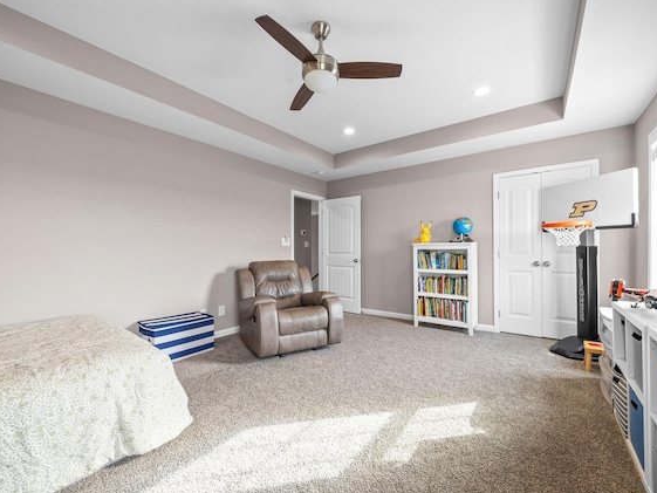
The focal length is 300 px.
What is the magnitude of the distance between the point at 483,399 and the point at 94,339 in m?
2.61

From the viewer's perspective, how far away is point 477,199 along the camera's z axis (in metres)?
3.89

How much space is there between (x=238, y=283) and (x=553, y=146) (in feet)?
13.1

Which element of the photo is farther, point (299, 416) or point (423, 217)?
point (423, 217)

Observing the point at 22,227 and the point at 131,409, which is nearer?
the point at 131,409

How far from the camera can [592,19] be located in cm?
164

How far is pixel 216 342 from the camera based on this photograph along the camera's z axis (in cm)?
347

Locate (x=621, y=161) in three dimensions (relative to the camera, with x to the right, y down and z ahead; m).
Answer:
(3.02, -0.88, 3.08)

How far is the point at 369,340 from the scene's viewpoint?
3.52 meters

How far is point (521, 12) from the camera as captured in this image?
181cm

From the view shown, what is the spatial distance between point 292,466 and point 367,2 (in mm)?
2571

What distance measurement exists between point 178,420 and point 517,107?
3940 mm

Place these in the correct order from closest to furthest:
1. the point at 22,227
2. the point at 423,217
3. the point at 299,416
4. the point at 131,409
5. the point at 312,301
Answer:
the point at 131,409 < the point at 299,416 < the point at 22,227 < the point at 312,301 < the point at 423,217

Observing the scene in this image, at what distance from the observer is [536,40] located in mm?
2051

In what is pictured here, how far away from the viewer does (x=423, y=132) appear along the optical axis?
3.71 m

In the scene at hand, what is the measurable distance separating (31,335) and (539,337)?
4704 millimetres

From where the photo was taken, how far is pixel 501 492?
1.32 metres

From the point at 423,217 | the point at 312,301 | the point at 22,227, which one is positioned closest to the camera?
the point at 22,227

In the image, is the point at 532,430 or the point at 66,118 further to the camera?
the point at 66,118

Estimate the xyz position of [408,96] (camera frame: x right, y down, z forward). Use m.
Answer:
(0.76, -1.42, 2.85)

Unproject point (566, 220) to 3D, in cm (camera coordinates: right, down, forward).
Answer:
(238, -26, 299)

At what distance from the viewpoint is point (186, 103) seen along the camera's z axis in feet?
8.95

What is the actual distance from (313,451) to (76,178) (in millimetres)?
2843
